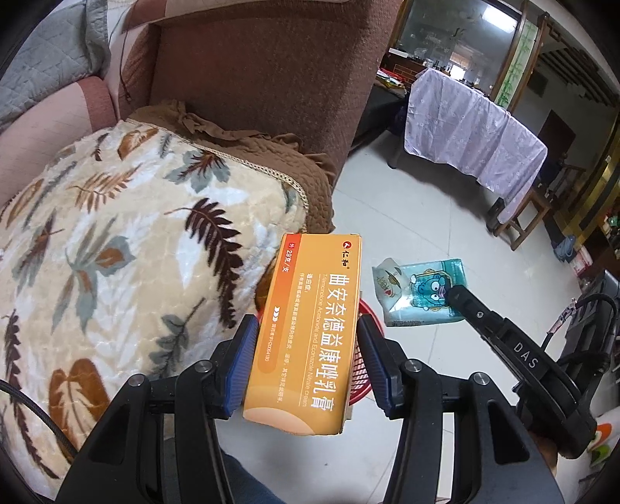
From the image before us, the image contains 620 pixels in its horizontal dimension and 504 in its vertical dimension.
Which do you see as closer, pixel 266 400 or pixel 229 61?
pixel 266 400

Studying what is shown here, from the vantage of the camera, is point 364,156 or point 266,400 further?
point 364,156

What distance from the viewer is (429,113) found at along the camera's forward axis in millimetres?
1101

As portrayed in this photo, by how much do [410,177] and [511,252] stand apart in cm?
94.1

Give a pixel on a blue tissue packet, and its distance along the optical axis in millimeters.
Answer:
(426,292), 182 millimeters

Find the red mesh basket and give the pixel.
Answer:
[364,372]

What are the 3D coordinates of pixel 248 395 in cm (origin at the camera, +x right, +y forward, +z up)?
(-2.6, 8.7, -5.9)

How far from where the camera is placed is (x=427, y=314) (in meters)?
0.175

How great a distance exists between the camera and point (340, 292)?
11.2 centimetres

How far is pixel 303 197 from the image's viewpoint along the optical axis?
1.280 ft

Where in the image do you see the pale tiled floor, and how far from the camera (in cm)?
(426,216), 119.4 cm

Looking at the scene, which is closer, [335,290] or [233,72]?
[335,290]

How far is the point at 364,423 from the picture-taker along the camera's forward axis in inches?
20.37

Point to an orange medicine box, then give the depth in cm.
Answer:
(305, 330), 10.3 cm

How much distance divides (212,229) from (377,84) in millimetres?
2012

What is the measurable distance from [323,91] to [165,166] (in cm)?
32.3

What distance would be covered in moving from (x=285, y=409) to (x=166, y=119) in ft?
2.313

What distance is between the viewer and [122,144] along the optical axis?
0.390m

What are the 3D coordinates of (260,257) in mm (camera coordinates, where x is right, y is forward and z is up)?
(-67, 332, 1)

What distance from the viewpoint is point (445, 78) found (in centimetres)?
90.0

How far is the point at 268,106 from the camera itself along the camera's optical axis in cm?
42.5
